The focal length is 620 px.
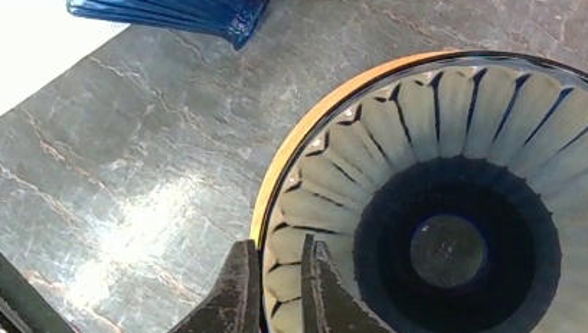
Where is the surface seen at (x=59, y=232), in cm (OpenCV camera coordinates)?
(-13.2, 3.8, 34.8)

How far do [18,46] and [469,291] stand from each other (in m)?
0.291

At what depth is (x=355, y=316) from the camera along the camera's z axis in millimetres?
97

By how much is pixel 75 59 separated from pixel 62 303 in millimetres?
137

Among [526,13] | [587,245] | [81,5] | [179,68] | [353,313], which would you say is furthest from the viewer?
[179,68]

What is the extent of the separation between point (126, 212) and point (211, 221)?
1.92 inches

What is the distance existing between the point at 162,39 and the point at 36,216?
12.3 centimetres

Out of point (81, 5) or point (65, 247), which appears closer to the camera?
point (81, 5)

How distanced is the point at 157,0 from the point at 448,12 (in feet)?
0.483

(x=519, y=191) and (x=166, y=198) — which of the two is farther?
(x=166, y=198)

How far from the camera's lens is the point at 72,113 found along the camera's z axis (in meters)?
0.350

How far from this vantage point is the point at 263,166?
333mm

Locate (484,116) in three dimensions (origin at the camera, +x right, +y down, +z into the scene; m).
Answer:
(0.053, -0.014, 0.172)

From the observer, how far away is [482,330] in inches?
6.99

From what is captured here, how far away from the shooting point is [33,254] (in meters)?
0.349

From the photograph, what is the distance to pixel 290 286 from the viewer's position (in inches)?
5.73

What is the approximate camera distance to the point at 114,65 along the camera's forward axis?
347mm

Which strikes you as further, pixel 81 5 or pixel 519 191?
pixel 81 5

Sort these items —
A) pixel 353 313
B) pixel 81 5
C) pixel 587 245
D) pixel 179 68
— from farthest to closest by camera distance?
1. pixel 179 68
2. pixel 81 5
3. pixel 587 245
4. pixel 353 313

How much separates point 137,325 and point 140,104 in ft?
0.400

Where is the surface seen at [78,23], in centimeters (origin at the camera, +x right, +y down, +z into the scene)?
(-12.1, -8.0, 35.1)

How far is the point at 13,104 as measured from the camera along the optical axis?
0.354m

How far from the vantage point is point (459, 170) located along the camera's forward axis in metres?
0.176
